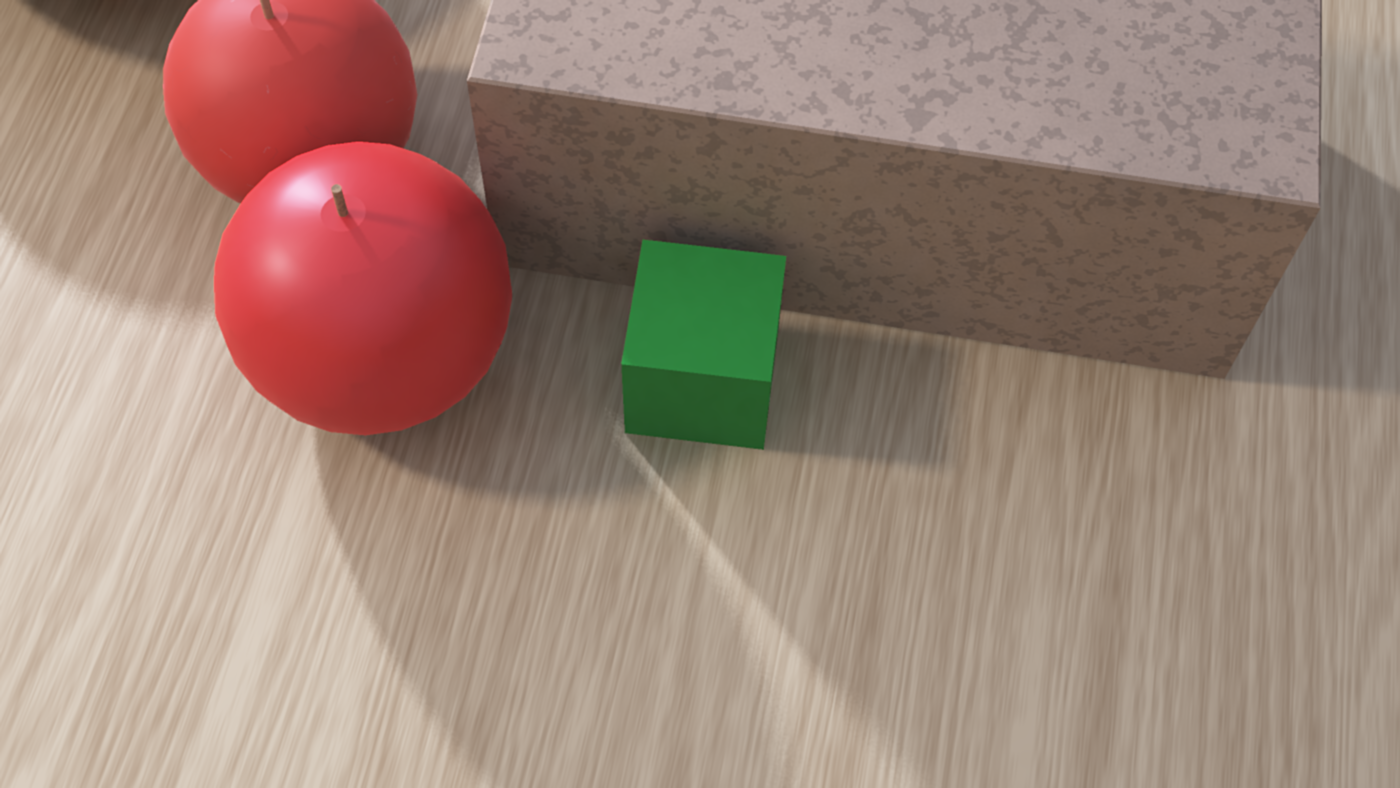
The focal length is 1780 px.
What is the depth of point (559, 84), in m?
0.430
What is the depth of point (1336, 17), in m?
0.553
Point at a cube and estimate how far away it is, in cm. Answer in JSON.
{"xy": [702, 344], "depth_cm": 44.9}
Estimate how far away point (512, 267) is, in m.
0.503
